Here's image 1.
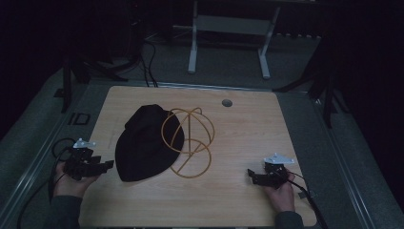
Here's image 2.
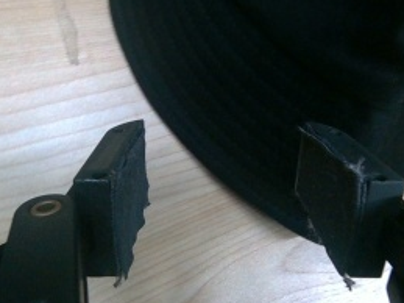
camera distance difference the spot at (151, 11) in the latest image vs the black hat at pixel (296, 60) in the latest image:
41 millimetres
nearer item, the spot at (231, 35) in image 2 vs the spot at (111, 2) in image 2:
the spot at (231, 35) in image 2
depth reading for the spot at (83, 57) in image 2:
194 millimetres
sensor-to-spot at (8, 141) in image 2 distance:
175 millimetres
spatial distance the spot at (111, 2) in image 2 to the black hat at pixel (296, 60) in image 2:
122 millimetres
